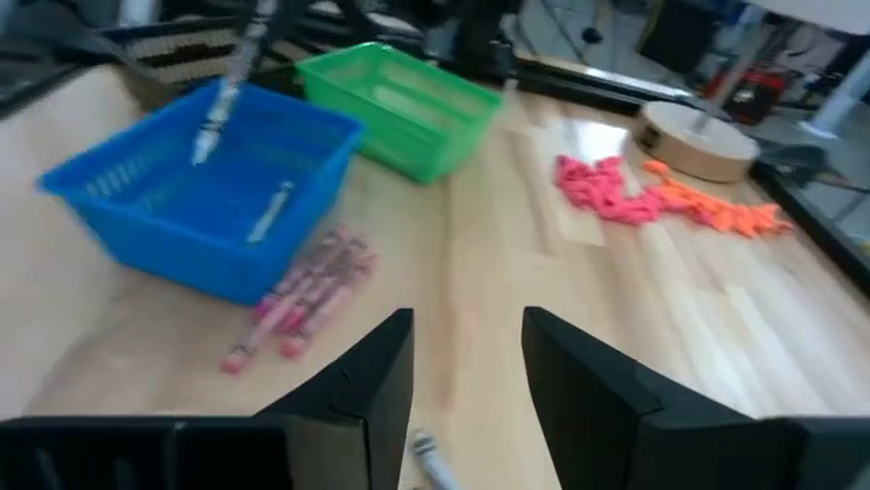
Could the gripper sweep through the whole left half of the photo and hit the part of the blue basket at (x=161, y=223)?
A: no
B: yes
B
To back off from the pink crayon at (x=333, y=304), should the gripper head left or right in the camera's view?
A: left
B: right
B
